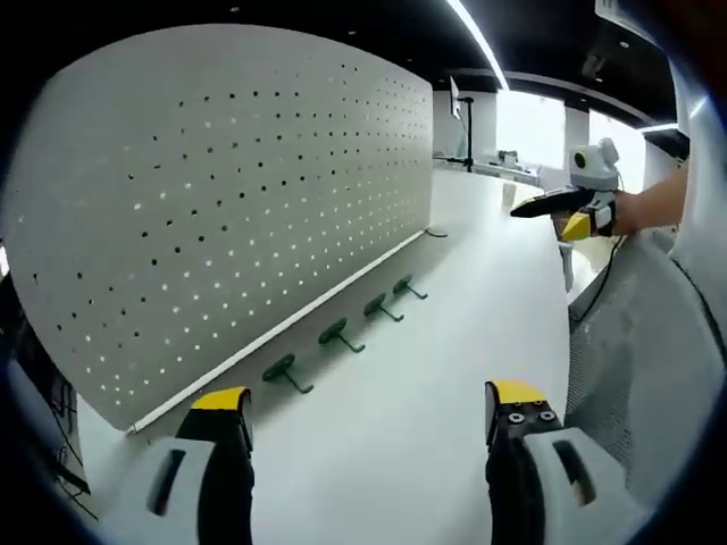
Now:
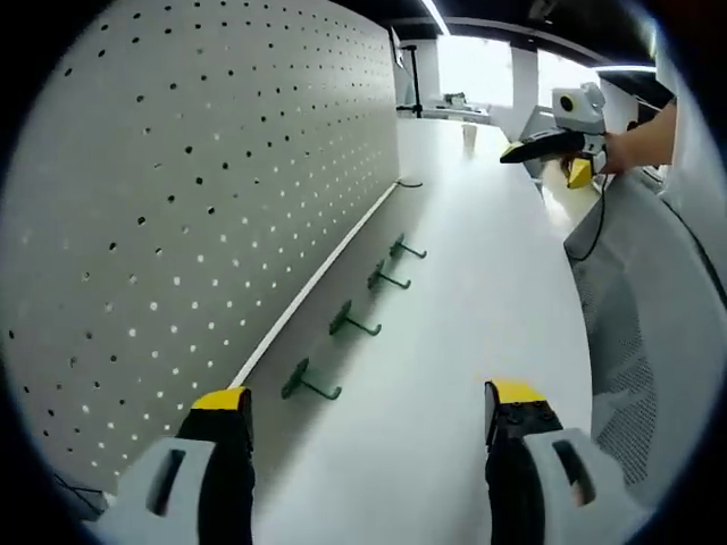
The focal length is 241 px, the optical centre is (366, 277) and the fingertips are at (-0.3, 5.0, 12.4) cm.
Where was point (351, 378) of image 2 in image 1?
[325, 381]
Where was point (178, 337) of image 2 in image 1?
[177, 318]
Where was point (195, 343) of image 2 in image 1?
[189, 326]
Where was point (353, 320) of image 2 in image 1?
[342, 337]
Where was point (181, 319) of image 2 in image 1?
[182, 304]
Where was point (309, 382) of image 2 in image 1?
[290, 375]
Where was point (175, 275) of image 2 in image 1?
[186, 270]
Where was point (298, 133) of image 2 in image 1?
[327, 172]
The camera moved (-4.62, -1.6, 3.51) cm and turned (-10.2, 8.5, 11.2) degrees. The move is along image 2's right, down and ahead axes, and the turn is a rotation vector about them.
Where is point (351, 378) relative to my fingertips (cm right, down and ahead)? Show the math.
In image 1: (325, 381)
Lens distortion: small
Corrected for the turn = (325, 381) rotated by (10.2, -8.5, -11.2) degrees = (307, 345)
Shift in x = 307 - 351 = -44 px
Pixels from centre = 307 - 366 = -59 px
Depth = (focal length * move right - pixels from centre * move ahead) / shift = (241 * (-4.62) - (-59) * 3.51) / (-44) = (-1113.42 - (-207.09)) / (-44) = -906.33 / (-44) = 20.6 cm
Right of the camera ~ -1.4 cm
Down from the camera ~ 9.2 cm
From the fingertips = (right, down, depth) - fingertips = (-1.4, 9.2, 20.6) - (-0.3, 5.0, 12.4) = (-1.1, 4.2, 8.2) cm
Between the fingers? no
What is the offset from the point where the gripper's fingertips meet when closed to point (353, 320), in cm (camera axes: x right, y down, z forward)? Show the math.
In image 1: (342, 337)
Lens distortion: small
Corrected for the turn = (342, 337) rotated by (10.2, -8.5, -11.2) degrees = (315, 301)
Shift in x = 315 - 353 = -38 px
Pixels from centre = 315 - 366 = -51 px
Depth = (focal length * move right - pixels from centre * move ahead) / shift = (241 * (-4.62) - (-51) * 3.51) / (-38) = (-1113.42 - (-179.01)) / (-38) = -934.41 / (-38) = 24.6 cm
Right of the camera = (x - centre x) * depth / focal length = (353 - 366) * 24.6 / 241 = -1.3 cm
Down from the camera = (y - centre y) * depth / focal length = (320 - 277) * 24.6 / 241 = 4.4 cm
From the fingertips = (right, down, depth) - fingertips = (-1.3, 4.4, 24.6) - (-0.3, 5.0, 12.4) = (-1.0, -0.6, 12.2) cm
Between the fingers? no
